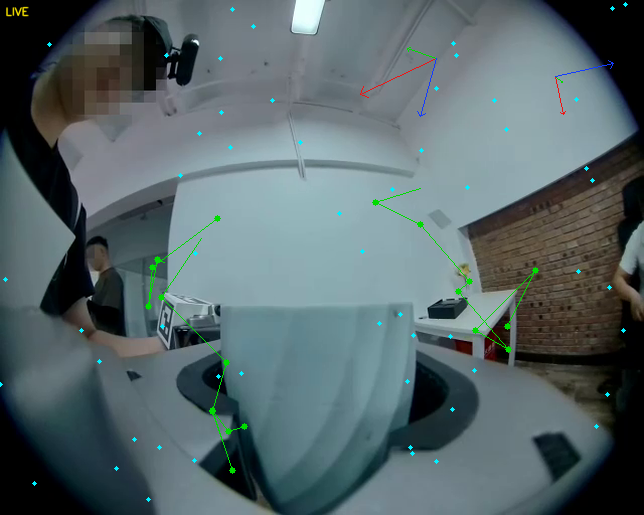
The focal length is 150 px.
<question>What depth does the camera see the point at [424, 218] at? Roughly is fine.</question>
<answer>Around 126 cm</answer>
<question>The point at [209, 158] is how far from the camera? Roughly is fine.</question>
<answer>Around 88 cm</answer>
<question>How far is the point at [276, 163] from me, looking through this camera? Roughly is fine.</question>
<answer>Around 101 cm</answer>
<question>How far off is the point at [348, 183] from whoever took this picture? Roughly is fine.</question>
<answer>Around 114 cm</answer>
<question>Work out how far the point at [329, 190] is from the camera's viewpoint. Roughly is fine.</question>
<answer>Around 108 cm</answer>
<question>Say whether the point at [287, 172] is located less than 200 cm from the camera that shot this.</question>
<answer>Yes</answer>
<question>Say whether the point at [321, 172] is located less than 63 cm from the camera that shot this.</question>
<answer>No</answer>
